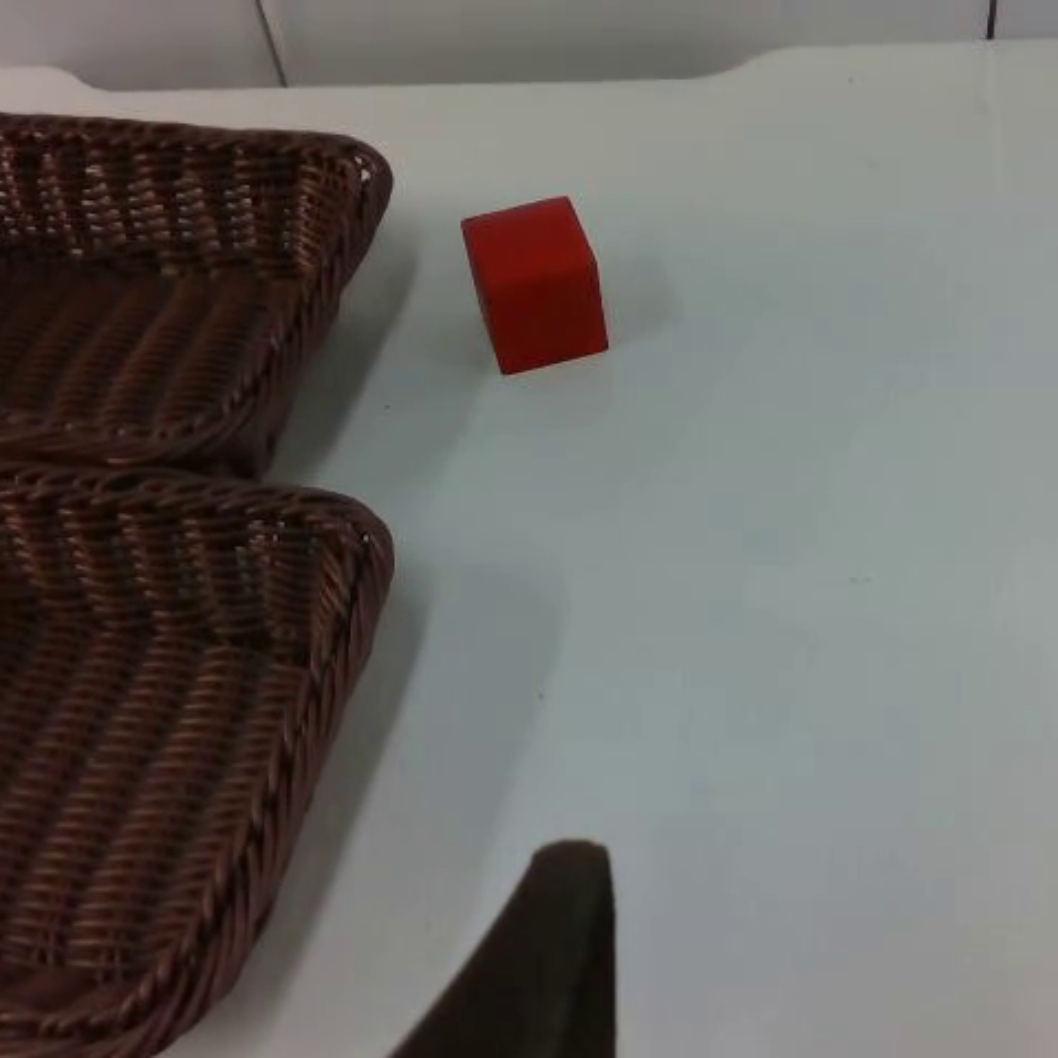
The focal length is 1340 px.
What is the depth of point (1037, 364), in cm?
56.0
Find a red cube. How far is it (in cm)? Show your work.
Position in the image: (534, 285)
Edges: (519, 204), (558, 363)
Size in the image = sqrt((558 - 519)^2 + (363 - 204)^2) = 164 px
Real size: about 6.9 cm
Distance from the camera = focal length * real size / size in the image = 1340 * 6.9 / 164 = 56.4 cm
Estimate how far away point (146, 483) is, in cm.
46.8
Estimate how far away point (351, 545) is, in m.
0.437
